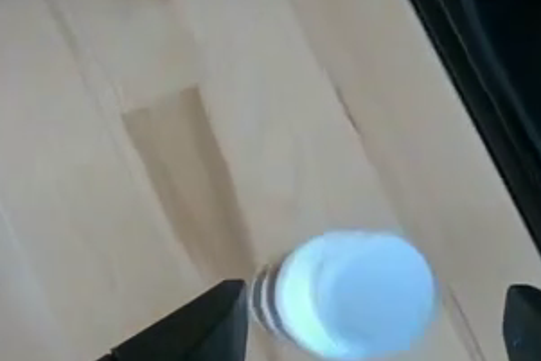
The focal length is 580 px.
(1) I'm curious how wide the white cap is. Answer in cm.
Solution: approximately 2.9 centimeters
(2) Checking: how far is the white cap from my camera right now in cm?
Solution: approximately 12.8 centimeters
